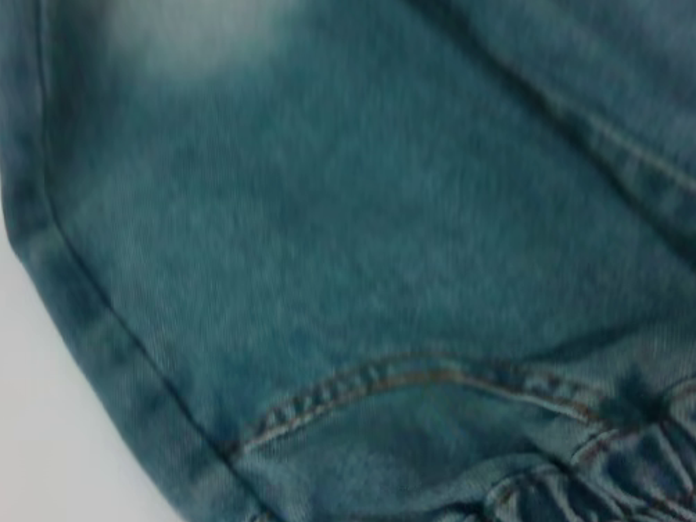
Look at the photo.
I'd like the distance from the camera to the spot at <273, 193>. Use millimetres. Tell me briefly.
Roughly 286mm.

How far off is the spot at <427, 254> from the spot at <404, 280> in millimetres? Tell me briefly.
approx 12mm

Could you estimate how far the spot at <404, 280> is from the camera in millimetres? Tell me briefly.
268mm.

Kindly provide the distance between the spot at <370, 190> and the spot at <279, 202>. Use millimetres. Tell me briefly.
~32mm

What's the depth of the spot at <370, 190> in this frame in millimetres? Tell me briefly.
Maybe 280mm.

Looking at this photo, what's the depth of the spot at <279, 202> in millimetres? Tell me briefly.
Around 285mm.

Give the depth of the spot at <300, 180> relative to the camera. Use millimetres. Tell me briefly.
Approximately 286mm.

